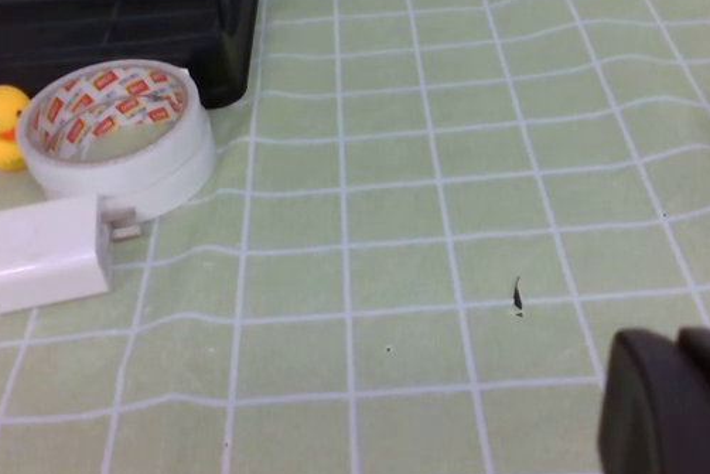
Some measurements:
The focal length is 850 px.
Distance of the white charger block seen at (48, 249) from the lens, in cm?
37.5 centimetres

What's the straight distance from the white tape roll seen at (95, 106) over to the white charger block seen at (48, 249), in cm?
11.5 centimetres

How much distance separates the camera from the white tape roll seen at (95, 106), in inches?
18.4 inches

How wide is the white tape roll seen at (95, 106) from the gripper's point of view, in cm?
8.8 centimetres

